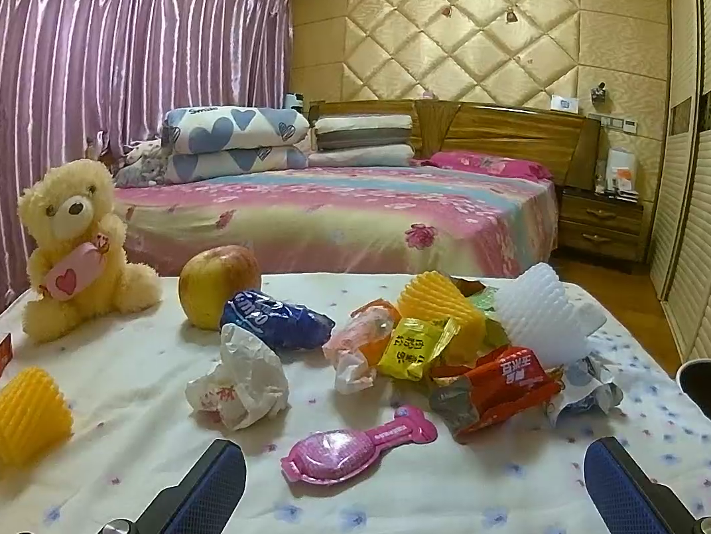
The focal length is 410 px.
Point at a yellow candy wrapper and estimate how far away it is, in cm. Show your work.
Location: (411, 349)
Edge pixels: (393, 378), (434, 319)
Span in the image = sqrt((434 - 393)^2 + (378 - 319)^2) = 72 px
Real span ≈ 5.6 cm
Depth = focal length * real span / span in the image = 410 * 5.6 / 72 = 31.9 cm
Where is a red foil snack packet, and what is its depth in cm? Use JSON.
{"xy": [501, 385], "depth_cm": 25.9}
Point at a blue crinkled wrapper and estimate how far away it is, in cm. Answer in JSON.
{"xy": [278, 322], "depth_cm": 34.2}
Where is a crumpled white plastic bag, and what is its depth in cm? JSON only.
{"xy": [242, 382], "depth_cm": 24.9}
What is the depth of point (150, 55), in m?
1.729
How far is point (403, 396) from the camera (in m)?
0.311
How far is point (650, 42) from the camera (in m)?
1.872
